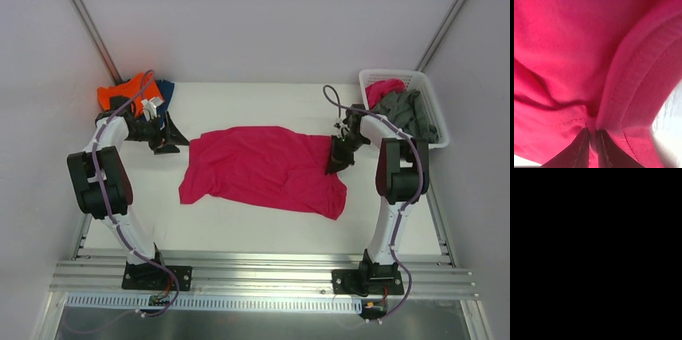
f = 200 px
Robot, how far are your fingertips from the pink cloth located at 594,126? Give it in cm. Number only.
Answer:
1.2
